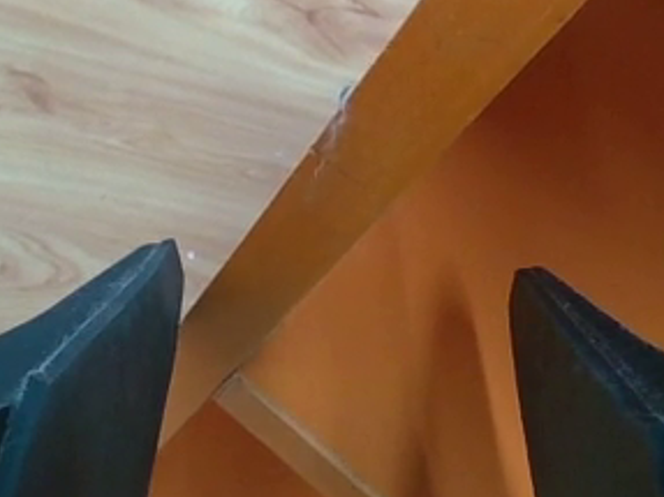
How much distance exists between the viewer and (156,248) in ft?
0.474

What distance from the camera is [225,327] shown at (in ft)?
0.471

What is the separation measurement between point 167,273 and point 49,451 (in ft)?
0.174

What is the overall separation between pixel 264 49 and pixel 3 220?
162 millimetres

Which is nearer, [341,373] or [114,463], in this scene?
[114,463]

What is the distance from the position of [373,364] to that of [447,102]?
3.29 inches

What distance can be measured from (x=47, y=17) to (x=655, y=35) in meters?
0.275

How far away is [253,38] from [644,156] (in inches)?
10.77

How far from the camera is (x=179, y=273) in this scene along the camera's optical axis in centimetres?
15.2

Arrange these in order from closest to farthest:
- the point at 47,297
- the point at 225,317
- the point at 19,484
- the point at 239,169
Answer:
the point at 19,484
the point at 225,317
the point at 47,297
the point at 239,169

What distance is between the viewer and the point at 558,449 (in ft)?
0.372

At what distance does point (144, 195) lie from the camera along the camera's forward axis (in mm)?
382

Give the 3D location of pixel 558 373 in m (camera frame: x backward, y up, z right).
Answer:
(-0.113, -0.015, 0.028)

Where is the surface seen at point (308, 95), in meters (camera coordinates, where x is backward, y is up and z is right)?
(-0.448, 0.077, -0.012)

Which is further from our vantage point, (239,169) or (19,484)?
(239,169)

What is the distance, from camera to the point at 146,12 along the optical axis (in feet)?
1.404

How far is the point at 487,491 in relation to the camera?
6.57 inches

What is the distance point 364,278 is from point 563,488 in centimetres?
7.1

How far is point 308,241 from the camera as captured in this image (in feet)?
0.387

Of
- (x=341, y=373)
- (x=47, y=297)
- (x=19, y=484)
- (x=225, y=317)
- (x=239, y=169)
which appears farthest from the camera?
(x=239, y=169)

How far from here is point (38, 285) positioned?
34.5cm

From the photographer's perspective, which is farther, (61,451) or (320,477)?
(320,477)

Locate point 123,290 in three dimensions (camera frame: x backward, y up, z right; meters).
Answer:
(-0.124, -0.005, -0.028)
